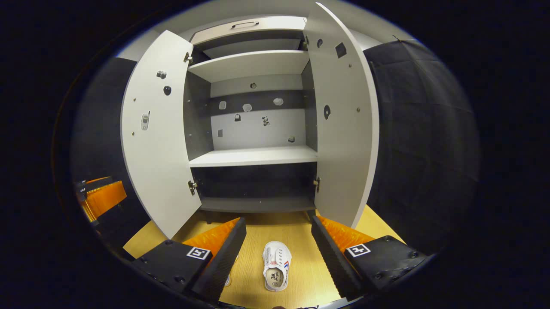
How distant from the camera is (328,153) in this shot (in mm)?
334

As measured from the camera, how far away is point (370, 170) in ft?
0.580

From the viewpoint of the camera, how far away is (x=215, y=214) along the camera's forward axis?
580 mm

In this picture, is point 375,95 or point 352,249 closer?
point 352,249

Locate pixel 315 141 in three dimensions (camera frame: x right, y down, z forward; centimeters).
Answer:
(15.3, -7.2, 51.3)

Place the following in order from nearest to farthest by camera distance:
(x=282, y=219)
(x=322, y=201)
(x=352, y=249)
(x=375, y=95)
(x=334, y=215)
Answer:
(x=352, y=249) → (x=375, y=95) → (x=334, y=215) → (x=322, y=201) → (x=282, y=219)

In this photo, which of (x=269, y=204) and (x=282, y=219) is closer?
(x=269, y=204)

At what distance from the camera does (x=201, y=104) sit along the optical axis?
1.751 feet

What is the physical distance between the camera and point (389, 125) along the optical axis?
692 millimetres

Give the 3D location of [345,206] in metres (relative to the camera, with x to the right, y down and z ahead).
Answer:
(0.147, 0.116, 0.247)

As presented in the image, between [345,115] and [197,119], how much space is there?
21.98 inches

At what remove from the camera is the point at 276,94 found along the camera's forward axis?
62.2 centimetres

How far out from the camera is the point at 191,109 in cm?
45.2

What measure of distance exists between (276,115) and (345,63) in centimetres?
50.2

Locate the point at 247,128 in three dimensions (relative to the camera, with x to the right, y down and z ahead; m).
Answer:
(-0.142, -0.173, 0.671)

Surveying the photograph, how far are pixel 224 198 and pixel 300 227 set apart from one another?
0.344 meters

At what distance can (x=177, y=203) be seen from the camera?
0.329m

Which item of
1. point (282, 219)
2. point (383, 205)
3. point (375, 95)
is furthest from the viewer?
point (383, 205)

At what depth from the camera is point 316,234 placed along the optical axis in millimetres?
117

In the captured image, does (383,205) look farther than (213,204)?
Yes

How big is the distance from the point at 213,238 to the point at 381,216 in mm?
1212

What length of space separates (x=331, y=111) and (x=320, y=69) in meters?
0.148

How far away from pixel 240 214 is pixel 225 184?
0.631 feet
